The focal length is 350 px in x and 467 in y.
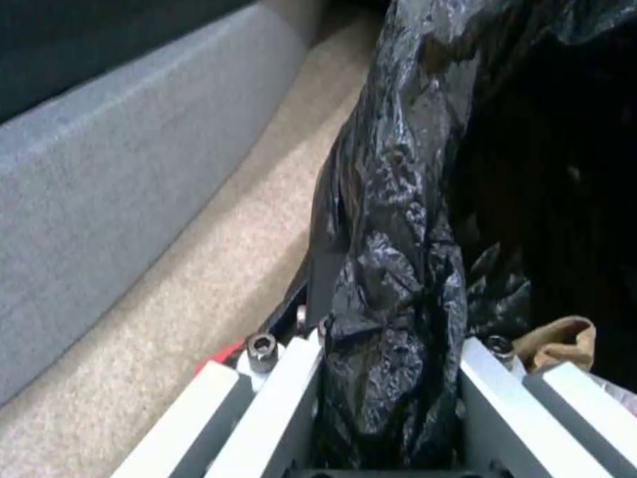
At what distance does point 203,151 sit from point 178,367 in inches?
9.03

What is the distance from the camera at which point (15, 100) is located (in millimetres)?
307

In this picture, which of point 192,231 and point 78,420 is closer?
point 78,420

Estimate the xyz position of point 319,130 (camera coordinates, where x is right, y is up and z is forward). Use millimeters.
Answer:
(2, 155, 659)

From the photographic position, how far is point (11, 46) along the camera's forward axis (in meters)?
0.292

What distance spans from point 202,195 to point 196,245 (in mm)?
64

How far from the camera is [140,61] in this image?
0.390 metres

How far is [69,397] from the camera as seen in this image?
0.362 metres

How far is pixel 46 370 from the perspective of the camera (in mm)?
378

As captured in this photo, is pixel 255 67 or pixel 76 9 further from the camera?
pixel 255 67

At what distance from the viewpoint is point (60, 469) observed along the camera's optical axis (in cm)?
32.4

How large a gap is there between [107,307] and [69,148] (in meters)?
0.152

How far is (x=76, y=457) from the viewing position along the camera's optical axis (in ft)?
1.082

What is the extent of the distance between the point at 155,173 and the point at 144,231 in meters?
0.058

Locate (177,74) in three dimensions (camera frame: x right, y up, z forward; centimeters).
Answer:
(-17.0, 14.9, 41.8)

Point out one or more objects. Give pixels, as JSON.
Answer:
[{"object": "tan paper scrap", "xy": [558, 338]}]

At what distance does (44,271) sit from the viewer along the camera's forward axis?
1.138ft
